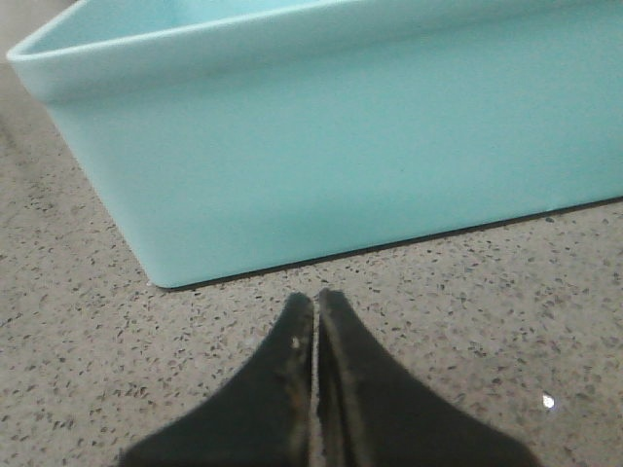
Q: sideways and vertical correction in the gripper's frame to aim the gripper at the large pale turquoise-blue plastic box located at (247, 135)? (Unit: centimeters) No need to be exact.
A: left: 2 centimeters and up: 4 centimeters
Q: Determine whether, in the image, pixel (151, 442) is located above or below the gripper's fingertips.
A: below
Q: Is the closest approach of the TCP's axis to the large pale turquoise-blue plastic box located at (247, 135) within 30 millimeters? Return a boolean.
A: false
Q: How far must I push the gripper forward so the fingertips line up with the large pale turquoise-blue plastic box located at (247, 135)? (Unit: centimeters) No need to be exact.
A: 6 centimeters
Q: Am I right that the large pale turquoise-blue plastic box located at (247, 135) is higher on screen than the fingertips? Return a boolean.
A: true
